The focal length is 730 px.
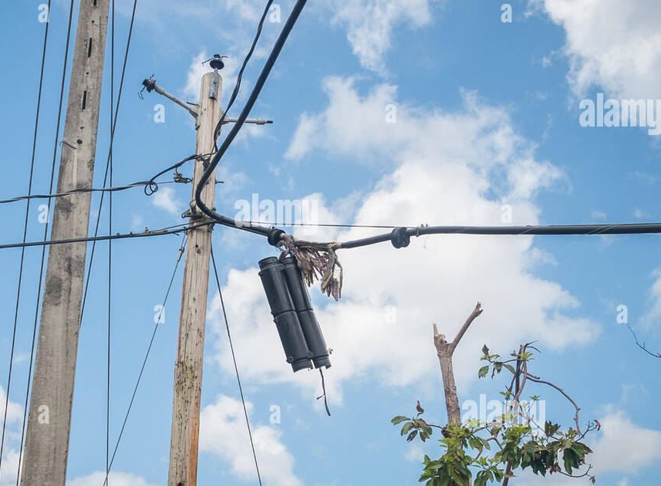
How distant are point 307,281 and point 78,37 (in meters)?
3.02

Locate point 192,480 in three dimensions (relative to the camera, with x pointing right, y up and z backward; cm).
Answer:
(-130, -224, -675)

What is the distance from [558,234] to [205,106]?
465 centimetres

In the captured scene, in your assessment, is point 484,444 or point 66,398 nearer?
point 66,398

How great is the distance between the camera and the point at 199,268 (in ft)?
24.6

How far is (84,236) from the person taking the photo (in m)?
5.54

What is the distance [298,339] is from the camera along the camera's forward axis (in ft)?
21.3

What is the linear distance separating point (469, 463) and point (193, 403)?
3843 mm

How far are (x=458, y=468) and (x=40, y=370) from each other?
18.4ft

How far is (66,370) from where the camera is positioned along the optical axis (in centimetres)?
520

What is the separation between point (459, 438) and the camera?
9.25 metres

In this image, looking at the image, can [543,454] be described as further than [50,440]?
Yes

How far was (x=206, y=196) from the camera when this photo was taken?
772cm

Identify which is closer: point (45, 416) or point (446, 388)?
point (45, 416)

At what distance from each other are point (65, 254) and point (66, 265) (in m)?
0.09

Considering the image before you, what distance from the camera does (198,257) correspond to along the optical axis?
7533 millimetres

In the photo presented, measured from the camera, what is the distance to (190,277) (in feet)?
24.4

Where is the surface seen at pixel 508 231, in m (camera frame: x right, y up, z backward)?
(1.29, 0.08, -5.41)

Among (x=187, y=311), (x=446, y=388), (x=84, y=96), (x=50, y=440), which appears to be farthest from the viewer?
(x=446, y=388)

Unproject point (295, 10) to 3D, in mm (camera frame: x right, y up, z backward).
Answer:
(-189, 1248, -3915)

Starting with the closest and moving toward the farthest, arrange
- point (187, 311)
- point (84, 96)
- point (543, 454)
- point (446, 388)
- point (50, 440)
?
point (50, 440)
point (84, 96)
point (187, 311)
point (543, 454)
point (446, 388)

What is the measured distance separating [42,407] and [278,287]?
243 centimetres

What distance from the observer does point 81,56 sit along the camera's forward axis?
20.0ft
